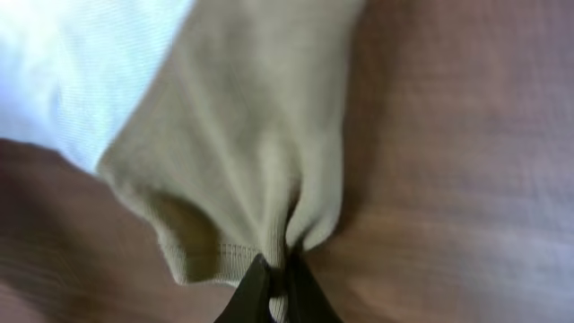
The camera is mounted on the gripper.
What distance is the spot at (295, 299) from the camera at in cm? ~6.4 cm
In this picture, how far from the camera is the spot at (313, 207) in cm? ~8.3 cm
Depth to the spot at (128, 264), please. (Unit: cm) ~12.8 cm
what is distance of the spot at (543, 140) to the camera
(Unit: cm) ~6.2 cm
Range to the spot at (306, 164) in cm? ~8.1 cm
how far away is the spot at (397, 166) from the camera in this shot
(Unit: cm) ~7.4 cm
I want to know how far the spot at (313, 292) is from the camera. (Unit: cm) ~6.6 cm
